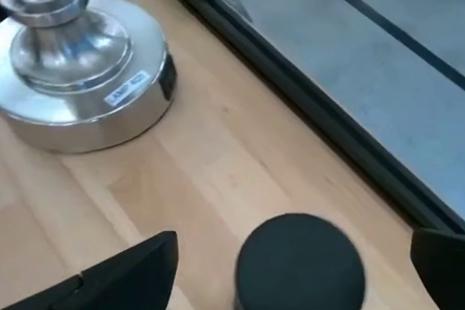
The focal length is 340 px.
<question>Report fingertip-to-dark cylinder near (299, 279) range. Measure in inches. Digits only.</question>
<answer>0.6</answer>
